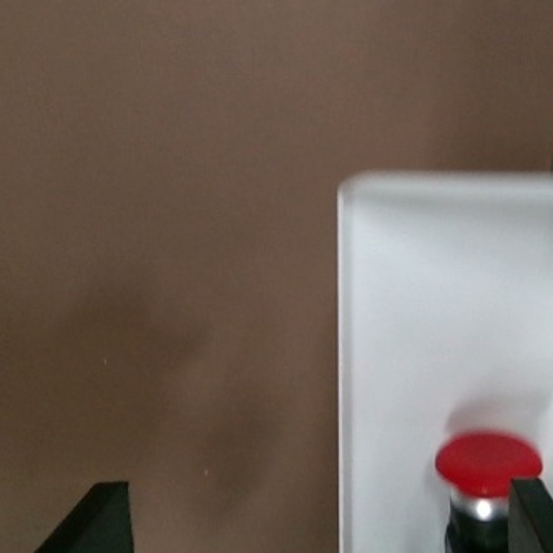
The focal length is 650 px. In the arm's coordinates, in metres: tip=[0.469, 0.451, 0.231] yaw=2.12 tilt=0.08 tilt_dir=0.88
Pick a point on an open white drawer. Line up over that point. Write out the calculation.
Open white drawer: at (392, 352)
Spot straight below the gripper: (330, 282)
Error right in the image ≈ 0.024 m
Error up in the image ≈ 0.011 m (measured in the arm's xy plane; from this camera angle, the point appears below the landing spot)
Image right, in the arm's axes = (cos(yaw), sin(yaw)) = (cos(2.12), sin(2.12)) = (-0.522, 0.853)
Image up, in the arm's axes = (-sin(yaw), cos(yaw)) = (-0.853, -0.522)
Move = error right * image right + error up * image up = 0.024 * (-0.522, 0.853) + 0.011 * (-0.853, -0.522) = (-0.022, 0.015) m
Goal = tip + move = (0.469, 0.451) + (-0.022, 0.015) = (0.447, 0.466) m
Distance to move = sqrt((-0.022)^2 + 0.015^2) = 0.027 m
Lined up to begin with (within 0.02 m)? 0.027 >= 0.02, so no
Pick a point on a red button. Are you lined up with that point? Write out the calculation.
Red button: at (487, 460)
Spot straight below the gripper: (330, 282)
Error right in the image ≈ 0.057 m
Error up in the image ≈ -0.024 m
Image right, in the arm's axes = (cos(yaw), sin(yaw)) = (cos(2.12), sin(2.12)) = (-0.522, 0.853)
Image up, in the arm's axes = (-sin(yaw), cos(yaw)) = (-0.853, -0.522)
Move = error right * image right + error up * image up = 0.057 * (-0.522, 0.853) + (-0.024) * (-0.853, -0.522) = (-0.009, 0.061) m
Goal = tip + move = (0.469, 0.451) + (-0.009, 0.061) = (0.460, 0.512) m
Distance to move = sqrt((-0.009)^2 + 0.061^2) = 0.062 m
Lined up (within 0.02 m)? 0.062 >= 0.02, so no
